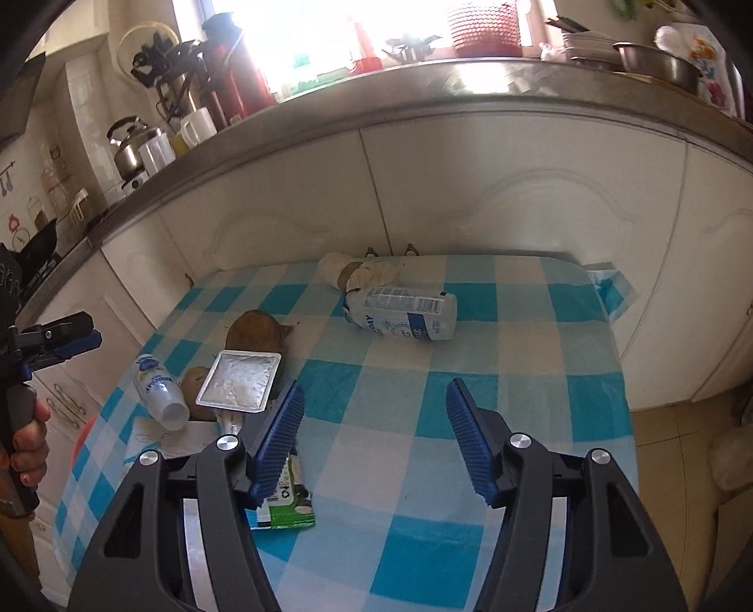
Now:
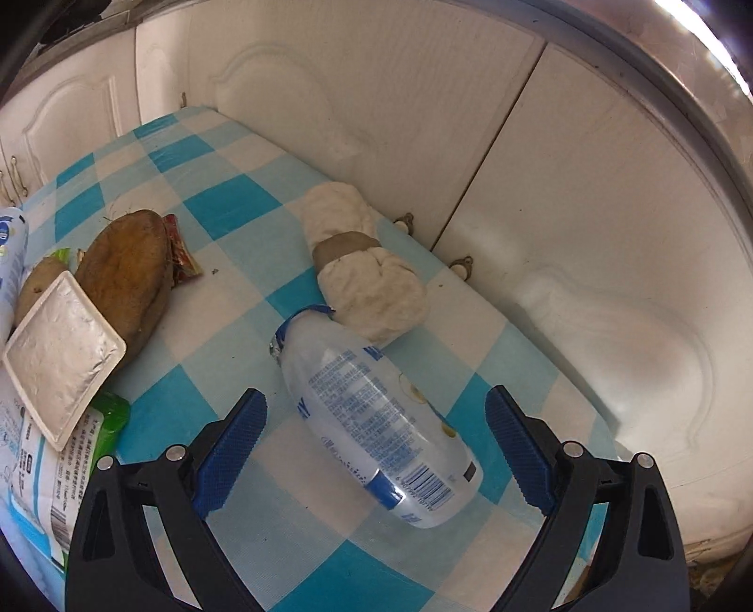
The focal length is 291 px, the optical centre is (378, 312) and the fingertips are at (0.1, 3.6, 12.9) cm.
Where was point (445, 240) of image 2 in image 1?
[393, 245]
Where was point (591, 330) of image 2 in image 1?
[493, 220]
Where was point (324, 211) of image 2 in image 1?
[331, 266]
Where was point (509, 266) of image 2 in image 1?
[426, 231]
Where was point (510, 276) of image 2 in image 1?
[433, 235]
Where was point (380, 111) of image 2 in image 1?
[322, 211]
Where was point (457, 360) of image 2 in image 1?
[431, 283]
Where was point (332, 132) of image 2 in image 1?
[306, 237]
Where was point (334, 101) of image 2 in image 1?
[297, 221]
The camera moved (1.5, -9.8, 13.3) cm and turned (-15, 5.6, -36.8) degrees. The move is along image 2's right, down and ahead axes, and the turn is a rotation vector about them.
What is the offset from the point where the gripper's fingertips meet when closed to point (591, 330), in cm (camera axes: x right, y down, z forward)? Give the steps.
Same point in image 1: (493, 220)
Lens distortion: noticeable, but triangulation still works here
Without the rotation = (493, 220) rotated by (15, -5.6, 36.8) degrees = (528, 226)
Shift in y = 226 - 330 = -104 px
Pixels from centre = 226 - 312 = -86 px
Depth = (focal length * move down - pixels from centre * move ahead) / shift = (291 * (-9.8) - (-86) * 13.3) / (-104) = (-2851.8 - (-1143.8)) / (-104) = -1708 / (-104) = 16.4 cm
Right of the camera ~ 15.0 cm
Down from the camera ~ 1.3 cm
Offset = (right, down, depth) - fingertips = (15.0, 1.3, 16.4) - (0.1, 3.6, 12.9) = (14.9, -2.3, 3.5) cm
Between the fingers? no
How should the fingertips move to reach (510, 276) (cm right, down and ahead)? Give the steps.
Same point in image 1: (433, 235)
Lens distortion: small
Without the rotation = (433, 235) rotated by (15, -5.6, 36.8) degrees = (471, 199)
Shift in y = 199 - 276 = -77 px
Pixels from centre = 199 - 312 = -113 px
Depth = (focal length * move down - pixels from centre * move ahead) / shift = (291 * (-9.8) - (-113) * 13.3) / (-77) = (-2851.8 - (-1502.9)) / (-77) = -1348.9 / (-77) = 17.5 cm
Right of the camera ~ 8.6 cm
Down from the camera ~ -2.3 cm
Offset = (right, down, depth) - fingertips = (8.6, -2.3, 17.5) - (0.1, 3.6, 12.9) = (8.5, -5.9, 4.6) cm
Between the fingers? no
